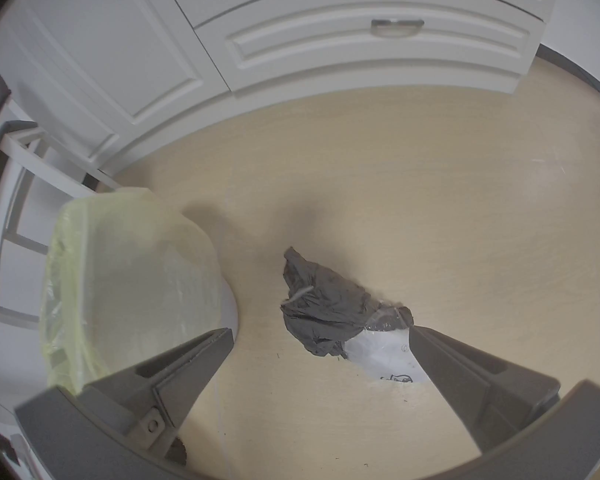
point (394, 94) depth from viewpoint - 36 centimetres.
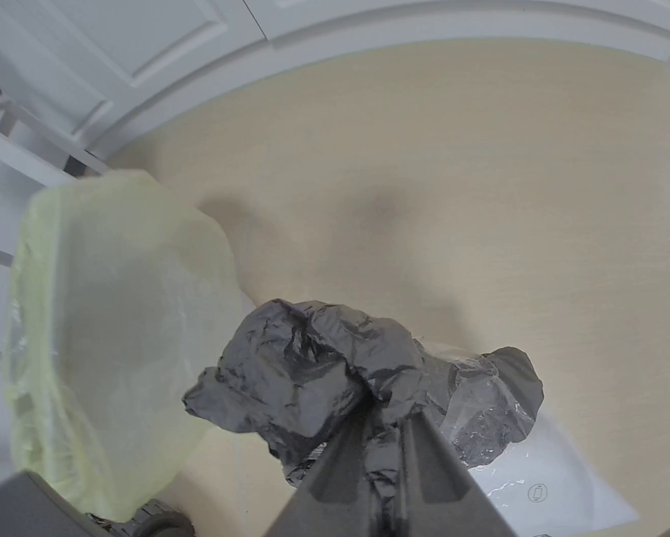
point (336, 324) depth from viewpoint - 8 centimetres.
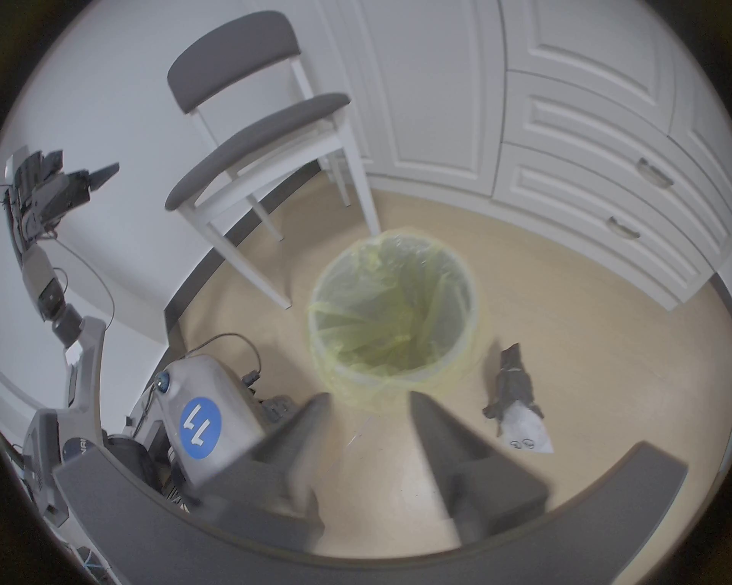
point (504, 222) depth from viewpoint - 56 centimetres.
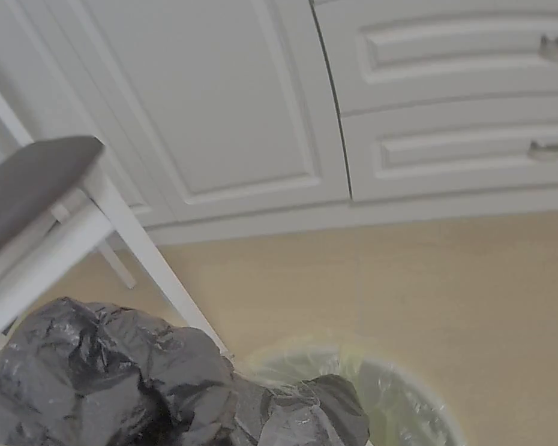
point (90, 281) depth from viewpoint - 78 centimetres.
